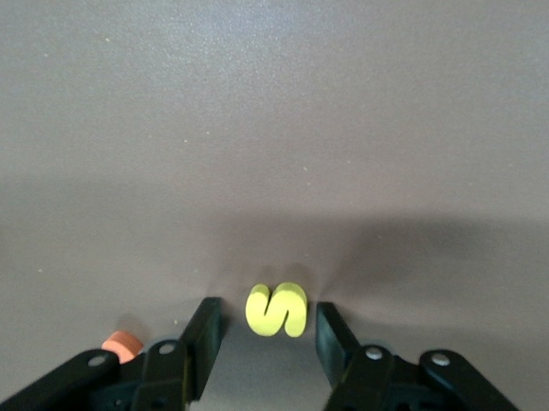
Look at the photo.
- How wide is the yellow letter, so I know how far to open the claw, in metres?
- Probably around 0.025 meters.
